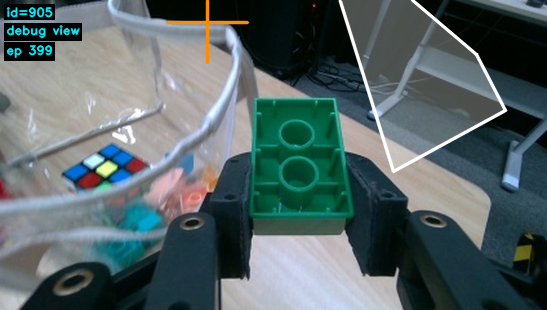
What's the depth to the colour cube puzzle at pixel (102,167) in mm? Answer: 270 mm.
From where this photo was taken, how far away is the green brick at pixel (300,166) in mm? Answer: 94 mm.
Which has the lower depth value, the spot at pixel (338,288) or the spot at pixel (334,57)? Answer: The spot at pixel (338,288).
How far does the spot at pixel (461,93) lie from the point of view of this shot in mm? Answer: 2010 mm.
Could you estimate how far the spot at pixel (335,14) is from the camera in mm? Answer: 1590 mm.
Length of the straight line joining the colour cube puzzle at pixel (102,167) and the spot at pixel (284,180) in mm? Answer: 243 mm.
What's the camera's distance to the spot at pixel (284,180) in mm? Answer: 95 mm.
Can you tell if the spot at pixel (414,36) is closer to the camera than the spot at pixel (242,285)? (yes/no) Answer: No.
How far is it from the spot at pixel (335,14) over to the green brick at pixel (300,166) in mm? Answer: 1732 mm.
